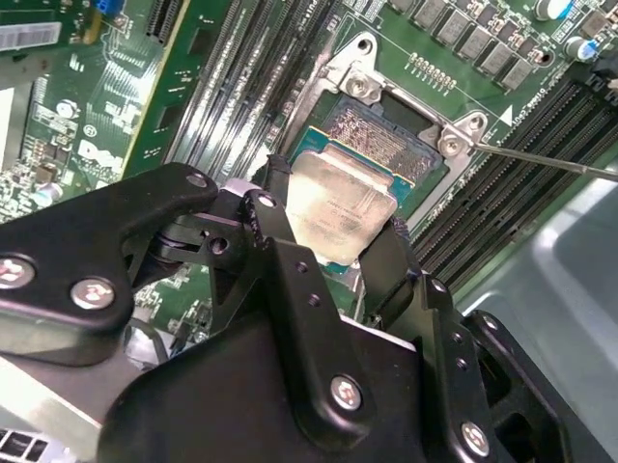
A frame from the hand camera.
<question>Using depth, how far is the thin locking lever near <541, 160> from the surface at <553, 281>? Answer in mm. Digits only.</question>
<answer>70</answer>
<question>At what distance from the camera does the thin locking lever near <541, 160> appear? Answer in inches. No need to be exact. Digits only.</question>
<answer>5</answer>
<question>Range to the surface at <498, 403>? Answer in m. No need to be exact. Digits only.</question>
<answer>0.09</answer>
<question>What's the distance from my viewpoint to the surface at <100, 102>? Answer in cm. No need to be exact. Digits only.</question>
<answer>16</answer>
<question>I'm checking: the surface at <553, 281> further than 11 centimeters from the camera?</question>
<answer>Yes</answer>
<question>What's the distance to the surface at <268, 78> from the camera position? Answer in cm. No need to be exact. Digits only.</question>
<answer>15</answer>
